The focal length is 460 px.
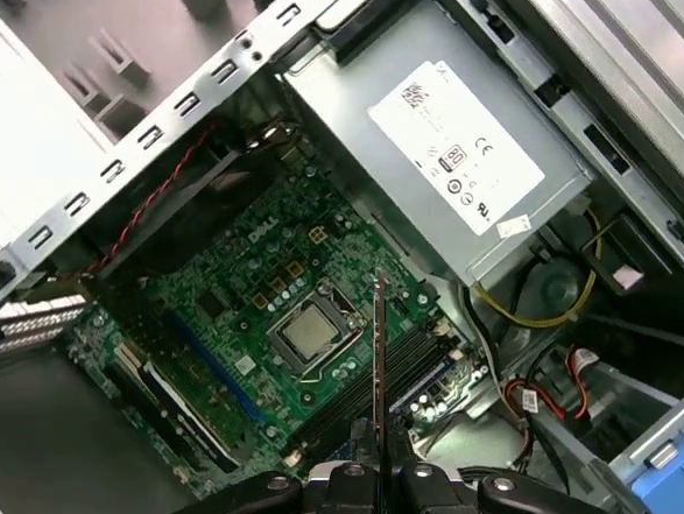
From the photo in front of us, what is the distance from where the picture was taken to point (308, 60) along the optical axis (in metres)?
0.216

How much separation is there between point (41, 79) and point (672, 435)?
49.0 centimetres

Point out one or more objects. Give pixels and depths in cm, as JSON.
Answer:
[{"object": "processor", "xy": [311, 332], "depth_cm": 35.4}]

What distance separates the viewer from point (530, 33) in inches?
7.94

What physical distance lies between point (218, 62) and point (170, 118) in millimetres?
32

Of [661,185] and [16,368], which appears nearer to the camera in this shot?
[661,185]

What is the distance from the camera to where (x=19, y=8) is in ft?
1.217

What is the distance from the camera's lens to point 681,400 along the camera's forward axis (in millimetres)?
210

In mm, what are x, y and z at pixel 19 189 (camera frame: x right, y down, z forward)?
(-265, -56, 381)

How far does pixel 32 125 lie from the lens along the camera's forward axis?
14.94 inches

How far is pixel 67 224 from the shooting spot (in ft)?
0.671

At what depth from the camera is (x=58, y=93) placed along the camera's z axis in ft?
1.240

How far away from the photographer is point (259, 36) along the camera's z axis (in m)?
0.204

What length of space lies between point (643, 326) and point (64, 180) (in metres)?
0.444

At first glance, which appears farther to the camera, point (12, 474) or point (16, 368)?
point (16, 368)

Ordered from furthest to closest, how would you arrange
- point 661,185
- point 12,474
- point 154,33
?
1. point 154,33
2. point 12,474
3. point 661,185

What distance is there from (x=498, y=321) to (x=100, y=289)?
0.954ft

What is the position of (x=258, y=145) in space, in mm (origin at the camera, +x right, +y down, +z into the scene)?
(-52, -69, 285)
